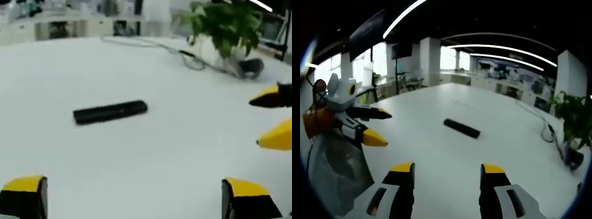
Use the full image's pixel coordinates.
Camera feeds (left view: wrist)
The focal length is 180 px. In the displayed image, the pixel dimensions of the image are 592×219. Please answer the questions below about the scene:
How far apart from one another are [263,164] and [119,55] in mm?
649

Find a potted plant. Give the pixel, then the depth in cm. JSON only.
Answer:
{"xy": [224, 27], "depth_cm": 60.3}

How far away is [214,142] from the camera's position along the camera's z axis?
0.322 metres

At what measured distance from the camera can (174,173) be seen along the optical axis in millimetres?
254

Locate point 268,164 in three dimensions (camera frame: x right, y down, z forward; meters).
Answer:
(0.221, 0.106, 0.271)

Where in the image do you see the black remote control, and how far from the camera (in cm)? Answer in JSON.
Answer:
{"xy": [109, 113], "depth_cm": 35.0}

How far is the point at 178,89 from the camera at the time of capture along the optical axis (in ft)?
1.647

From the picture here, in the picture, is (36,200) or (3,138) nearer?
(36,200)

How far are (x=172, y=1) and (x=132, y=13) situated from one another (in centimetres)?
103.8

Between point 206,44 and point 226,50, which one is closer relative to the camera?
point 226,50

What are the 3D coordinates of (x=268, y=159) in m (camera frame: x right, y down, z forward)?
(0.229, 0.101, 0.284)

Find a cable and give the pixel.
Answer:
[153, 44]

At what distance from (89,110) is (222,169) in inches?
10.22

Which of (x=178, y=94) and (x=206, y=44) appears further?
(x=206, y=44)

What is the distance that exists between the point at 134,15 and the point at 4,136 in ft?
12.294

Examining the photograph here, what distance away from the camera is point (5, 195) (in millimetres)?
65

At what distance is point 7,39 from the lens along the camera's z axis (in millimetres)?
1875

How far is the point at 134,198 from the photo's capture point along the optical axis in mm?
212

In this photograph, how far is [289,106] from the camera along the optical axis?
19.5 centimetres

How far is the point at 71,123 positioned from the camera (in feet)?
1.045
